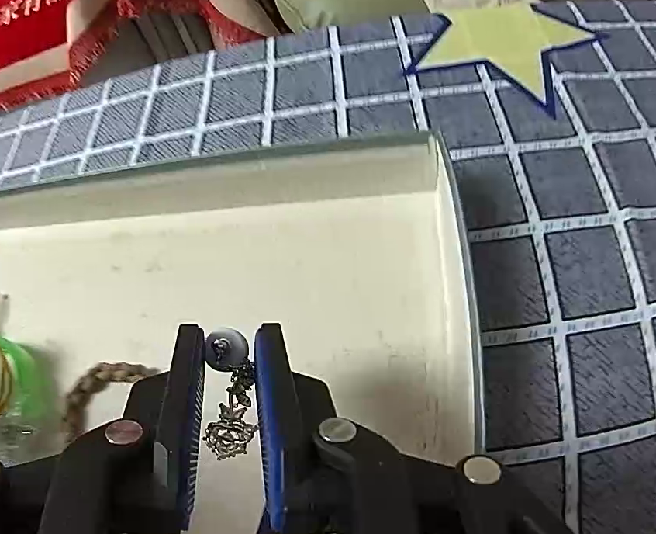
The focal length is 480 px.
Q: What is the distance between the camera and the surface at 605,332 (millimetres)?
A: 159 mm
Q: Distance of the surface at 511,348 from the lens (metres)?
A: 0.165 m
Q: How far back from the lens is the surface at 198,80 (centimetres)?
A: 27.2 cm
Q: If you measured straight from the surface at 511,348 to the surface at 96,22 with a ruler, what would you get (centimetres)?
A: 81.5 cm
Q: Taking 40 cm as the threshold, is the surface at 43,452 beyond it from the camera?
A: no
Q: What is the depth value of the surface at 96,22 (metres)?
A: 0.671 m
